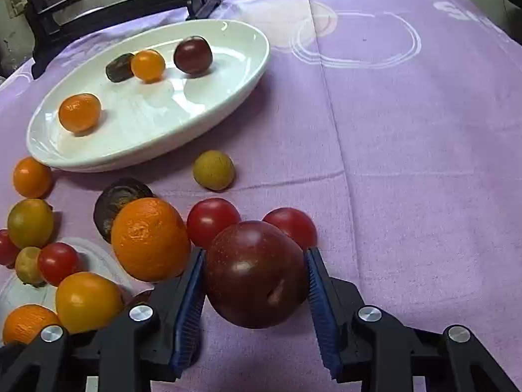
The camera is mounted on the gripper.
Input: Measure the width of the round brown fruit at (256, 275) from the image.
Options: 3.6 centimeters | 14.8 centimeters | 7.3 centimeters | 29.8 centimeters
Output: 3.6 centimeters
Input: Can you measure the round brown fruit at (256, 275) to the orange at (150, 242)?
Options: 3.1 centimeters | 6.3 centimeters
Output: 6.3 centimeters
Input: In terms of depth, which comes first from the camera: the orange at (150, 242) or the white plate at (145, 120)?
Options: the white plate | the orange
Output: the orange
